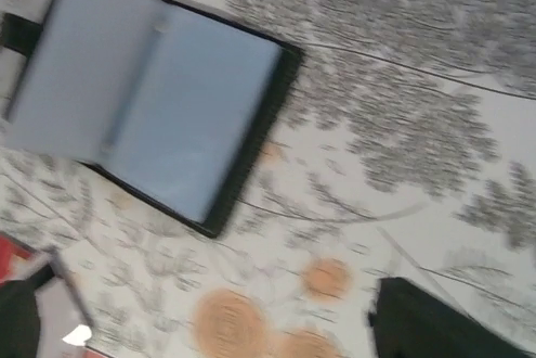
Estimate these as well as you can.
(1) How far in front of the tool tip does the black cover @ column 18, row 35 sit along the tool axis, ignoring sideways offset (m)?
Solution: 0.197 m.
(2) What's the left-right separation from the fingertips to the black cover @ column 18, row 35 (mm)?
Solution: Left: 114 mm.
